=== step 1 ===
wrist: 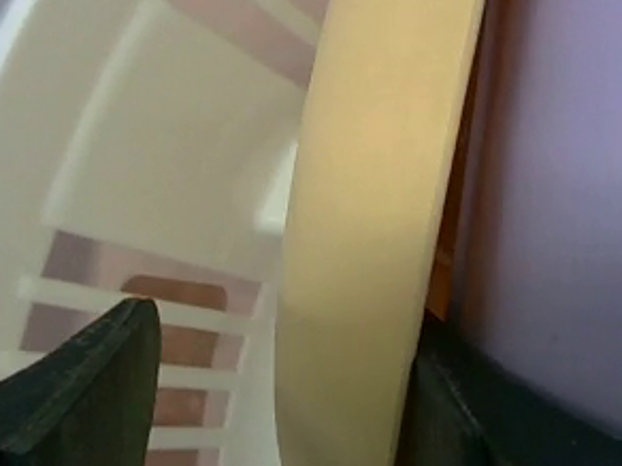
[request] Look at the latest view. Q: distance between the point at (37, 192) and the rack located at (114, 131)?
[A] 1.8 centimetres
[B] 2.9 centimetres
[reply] B
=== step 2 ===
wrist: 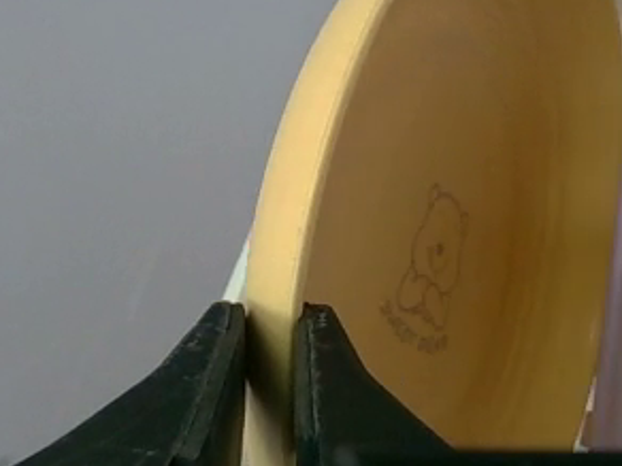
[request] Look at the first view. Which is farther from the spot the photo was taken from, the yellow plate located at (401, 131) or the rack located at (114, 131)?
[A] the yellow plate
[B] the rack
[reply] B
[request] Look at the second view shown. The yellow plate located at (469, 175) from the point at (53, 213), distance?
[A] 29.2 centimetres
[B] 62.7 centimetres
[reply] A
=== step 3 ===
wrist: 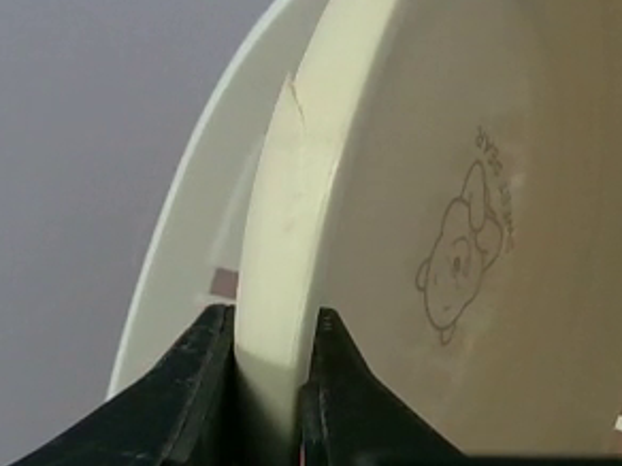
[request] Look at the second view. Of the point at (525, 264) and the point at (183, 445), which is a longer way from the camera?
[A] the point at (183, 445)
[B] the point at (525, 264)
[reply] B
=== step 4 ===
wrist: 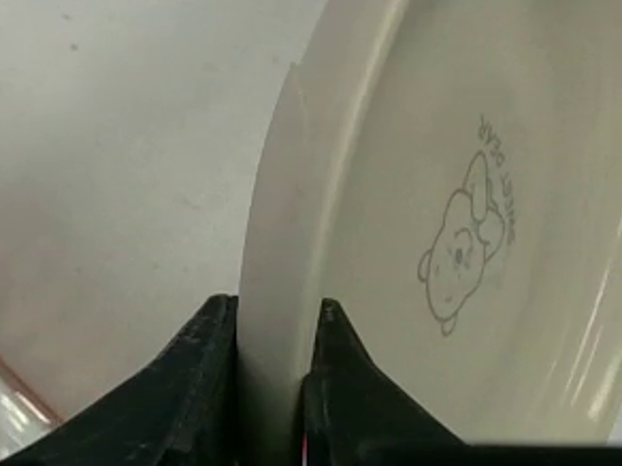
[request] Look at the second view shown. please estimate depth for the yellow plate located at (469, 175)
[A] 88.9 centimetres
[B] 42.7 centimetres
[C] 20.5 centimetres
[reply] C
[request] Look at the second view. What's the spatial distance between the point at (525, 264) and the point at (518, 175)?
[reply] 2.7 centimetres
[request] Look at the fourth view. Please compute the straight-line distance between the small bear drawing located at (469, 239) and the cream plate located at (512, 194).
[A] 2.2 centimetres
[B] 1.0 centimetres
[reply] A
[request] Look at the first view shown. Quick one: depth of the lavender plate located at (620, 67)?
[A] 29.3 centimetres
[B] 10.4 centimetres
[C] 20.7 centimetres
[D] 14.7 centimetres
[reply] B
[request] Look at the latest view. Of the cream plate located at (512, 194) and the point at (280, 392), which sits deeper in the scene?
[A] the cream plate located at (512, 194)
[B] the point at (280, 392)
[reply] A
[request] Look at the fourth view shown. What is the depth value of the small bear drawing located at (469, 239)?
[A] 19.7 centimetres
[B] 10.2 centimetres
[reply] A
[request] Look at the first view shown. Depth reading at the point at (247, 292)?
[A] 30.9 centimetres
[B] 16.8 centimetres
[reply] A
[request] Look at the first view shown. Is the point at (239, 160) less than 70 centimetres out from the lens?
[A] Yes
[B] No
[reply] A
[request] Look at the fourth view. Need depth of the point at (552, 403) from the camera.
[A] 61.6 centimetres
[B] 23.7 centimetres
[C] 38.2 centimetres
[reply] B
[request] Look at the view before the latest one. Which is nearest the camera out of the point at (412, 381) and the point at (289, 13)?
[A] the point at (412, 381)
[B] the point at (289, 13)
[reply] A
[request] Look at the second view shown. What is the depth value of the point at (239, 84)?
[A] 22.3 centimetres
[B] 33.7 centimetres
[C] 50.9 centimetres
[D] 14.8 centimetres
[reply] C
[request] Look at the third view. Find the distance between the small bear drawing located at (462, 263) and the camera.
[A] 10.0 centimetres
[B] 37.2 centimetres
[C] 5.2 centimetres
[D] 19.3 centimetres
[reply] D
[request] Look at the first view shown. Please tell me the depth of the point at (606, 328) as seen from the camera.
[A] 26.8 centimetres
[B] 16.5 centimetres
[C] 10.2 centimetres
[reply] C
